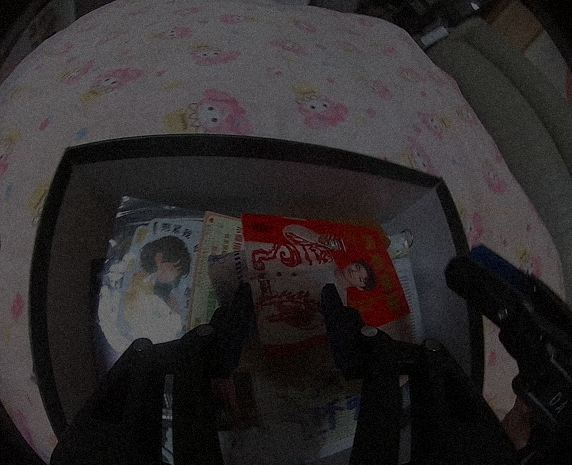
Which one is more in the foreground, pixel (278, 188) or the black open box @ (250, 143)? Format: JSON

{"answer": "black open box @ (250, 143)"}

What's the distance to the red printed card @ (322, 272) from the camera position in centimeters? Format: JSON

{"answer_cm": 13.6}

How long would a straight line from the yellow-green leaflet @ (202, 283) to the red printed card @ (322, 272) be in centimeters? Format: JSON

{"answer_cm": 7.7}

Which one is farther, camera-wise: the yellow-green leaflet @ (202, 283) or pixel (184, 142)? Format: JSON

{"answer": "yellow-green leaflet @ (202, 283)"}

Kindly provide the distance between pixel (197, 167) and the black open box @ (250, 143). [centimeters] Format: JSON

{"answer_cm": 3.6}

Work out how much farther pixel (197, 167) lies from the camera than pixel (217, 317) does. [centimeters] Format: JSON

{"answer_cm": 3.2}

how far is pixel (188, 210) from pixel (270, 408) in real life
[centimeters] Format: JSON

{"answer_cm": 15.1}

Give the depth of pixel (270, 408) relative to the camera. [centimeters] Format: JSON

{"answer_cm": 11.3}

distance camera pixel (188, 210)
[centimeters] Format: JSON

{"answer_cm": 14.8}

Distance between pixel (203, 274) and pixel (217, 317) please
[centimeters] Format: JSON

{"answer_cm": 5.3}

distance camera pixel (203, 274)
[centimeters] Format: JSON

{"answer_cm": 13.6}

